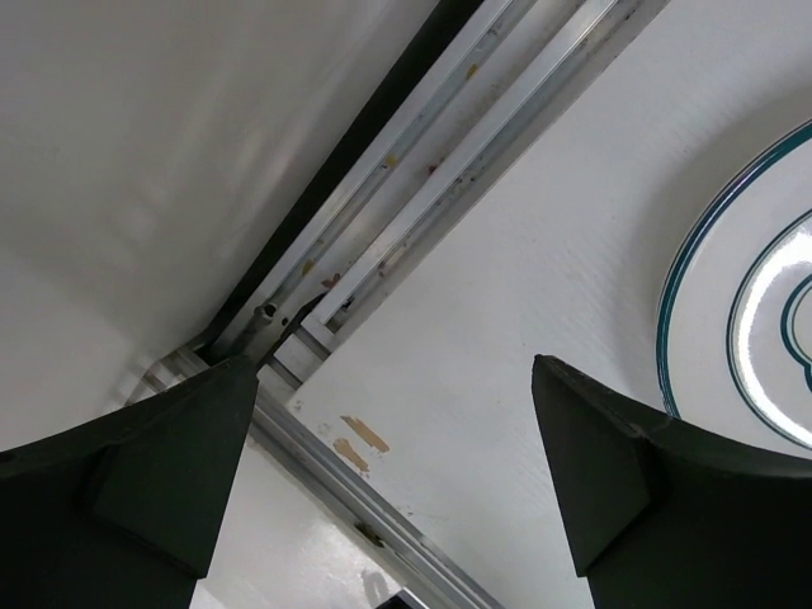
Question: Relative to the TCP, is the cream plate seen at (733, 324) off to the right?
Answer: Yes.

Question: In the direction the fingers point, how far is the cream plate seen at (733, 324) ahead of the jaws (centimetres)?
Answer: 4.1 cm.

